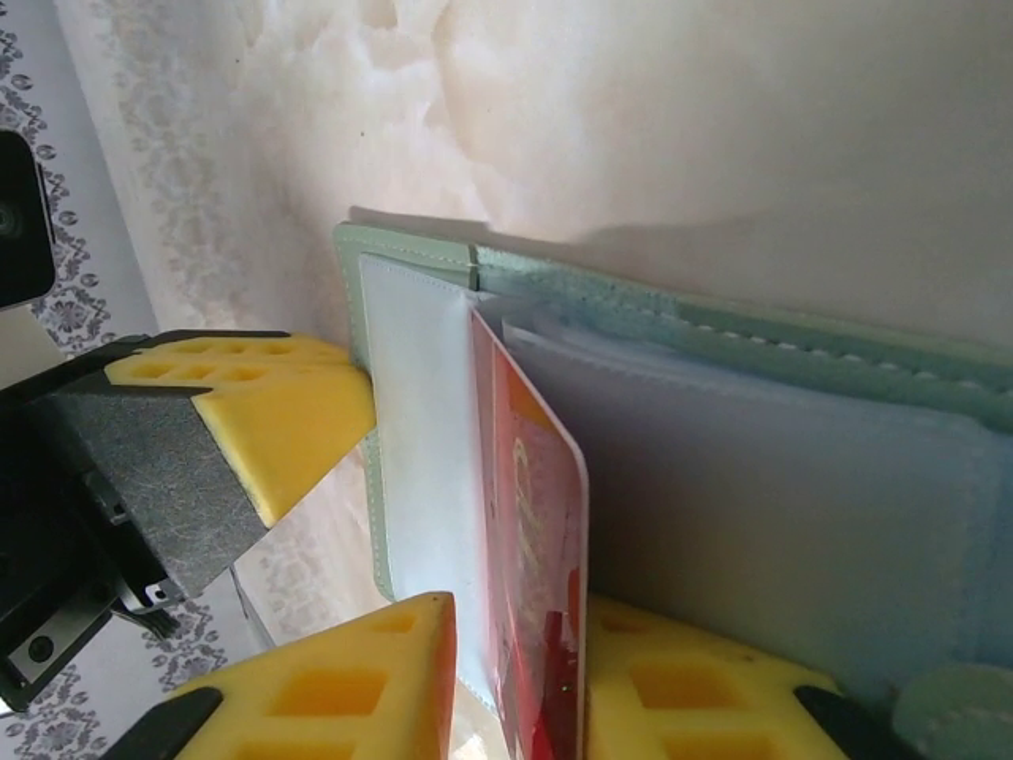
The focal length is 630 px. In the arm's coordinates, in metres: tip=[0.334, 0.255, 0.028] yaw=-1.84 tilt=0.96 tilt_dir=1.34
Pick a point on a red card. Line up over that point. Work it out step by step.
Red card: pixel (531, 539)
Spot straight below the gripper: (510, 622)
Gap right in the image ≈ 0.005 m
Gap up in the image ≈ 0.019 m
Image right, in the arm's axes = (cos(yaw), sin(yaw)) = (cos(-1.84), sin(-1.84)) = (-0.266, -0.964)
Image up, in the arm's axes = (-sin(yaw), cos(yaw)) = (0.964, -0.266)
Move = gap right × image right + gap up × image up = 0.005 × (-0.266, -0.964) + 0.019 × (0.964, -0.266) = (0.017, -0.010) m
New position = tip + move = (0.334, 0.255) + (0.017, -0.010) = (0.351, 0.245) m
Length of the move = √(0.017² + (-0.010)²) = 0.01972 m
Lined up before the move (within 0.02 m)? 0.01972 < 0.02, so yes
